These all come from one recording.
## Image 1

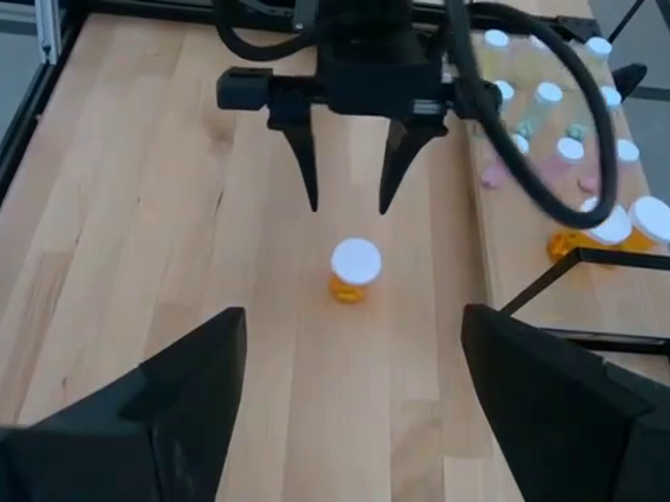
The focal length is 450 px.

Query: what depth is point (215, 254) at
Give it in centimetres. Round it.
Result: 48 centimetres.
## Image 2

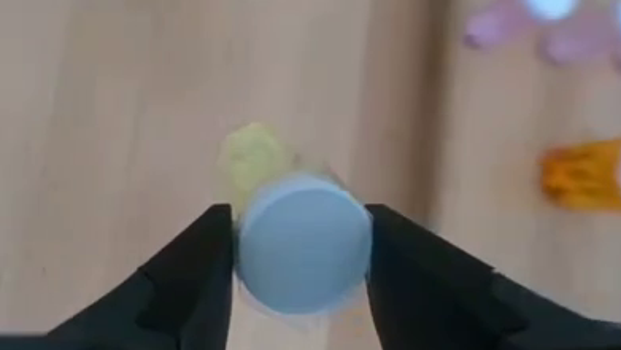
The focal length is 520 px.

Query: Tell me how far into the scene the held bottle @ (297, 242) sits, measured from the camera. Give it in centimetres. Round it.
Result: 9 centimetres.
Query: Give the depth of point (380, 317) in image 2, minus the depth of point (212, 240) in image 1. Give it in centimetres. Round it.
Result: -38 centimetres.
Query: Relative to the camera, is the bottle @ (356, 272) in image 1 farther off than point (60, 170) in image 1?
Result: No.
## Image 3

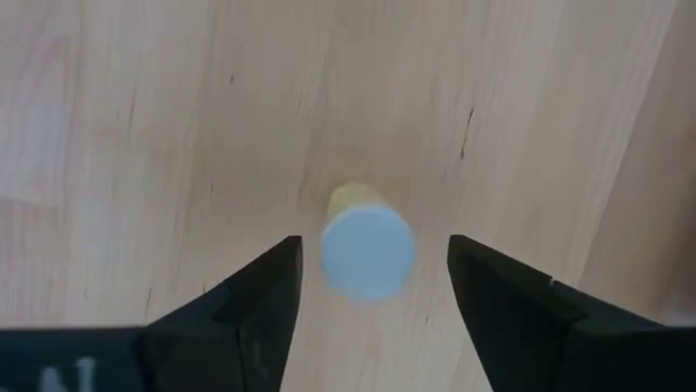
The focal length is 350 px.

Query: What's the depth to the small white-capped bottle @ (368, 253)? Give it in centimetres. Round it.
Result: 9 centimetres.
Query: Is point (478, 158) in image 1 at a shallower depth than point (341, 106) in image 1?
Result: No.
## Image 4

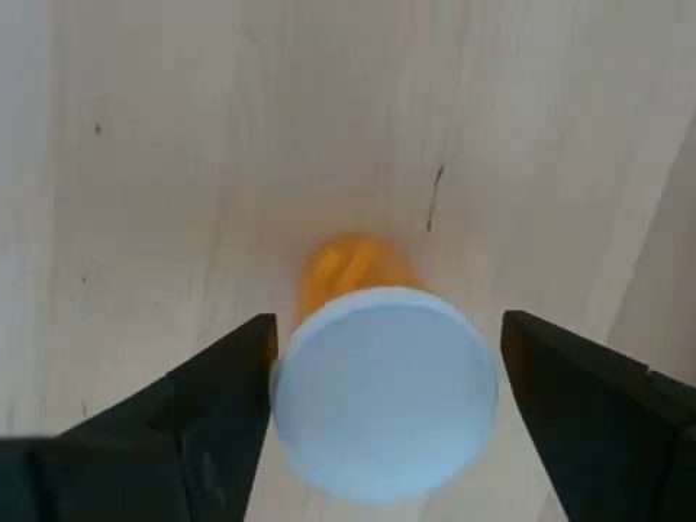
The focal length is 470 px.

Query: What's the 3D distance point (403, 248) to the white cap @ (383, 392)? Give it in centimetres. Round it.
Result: 7 centimetres.
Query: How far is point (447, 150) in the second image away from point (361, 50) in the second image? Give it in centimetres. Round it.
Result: 9 centimetres.
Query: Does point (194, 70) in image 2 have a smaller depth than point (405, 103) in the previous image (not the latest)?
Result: No.
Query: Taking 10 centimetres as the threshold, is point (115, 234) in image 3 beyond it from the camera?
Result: Yes.
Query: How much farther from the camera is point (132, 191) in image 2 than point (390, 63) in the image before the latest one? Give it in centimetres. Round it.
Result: 15 centimetres.
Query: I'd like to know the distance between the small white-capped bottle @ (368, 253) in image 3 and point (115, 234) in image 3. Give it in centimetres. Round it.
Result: 13 centimetres.
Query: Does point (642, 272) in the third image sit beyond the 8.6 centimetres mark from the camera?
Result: Yes.
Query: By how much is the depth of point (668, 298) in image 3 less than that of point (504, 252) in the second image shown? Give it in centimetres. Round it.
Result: 15 centimetres.
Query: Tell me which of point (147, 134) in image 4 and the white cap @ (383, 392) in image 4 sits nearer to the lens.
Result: The white cap @ (383, 392) in image 4.
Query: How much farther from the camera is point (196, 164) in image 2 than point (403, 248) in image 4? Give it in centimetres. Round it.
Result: 16 centimetres.
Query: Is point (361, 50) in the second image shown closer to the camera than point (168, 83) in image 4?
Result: No.
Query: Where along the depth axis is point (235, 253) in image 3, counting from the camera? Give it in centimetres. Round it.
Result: 16 centimetres.
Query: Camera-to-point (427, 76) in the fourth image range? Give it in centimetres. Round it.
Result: 14 centimetres.
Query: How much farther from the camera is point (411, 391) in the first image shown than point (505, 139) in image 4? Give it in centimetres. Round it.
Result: 29 centimetres.
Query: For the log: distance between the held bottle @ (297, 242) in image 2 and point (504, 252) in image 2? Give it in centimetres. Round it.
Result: 26 centimetres.
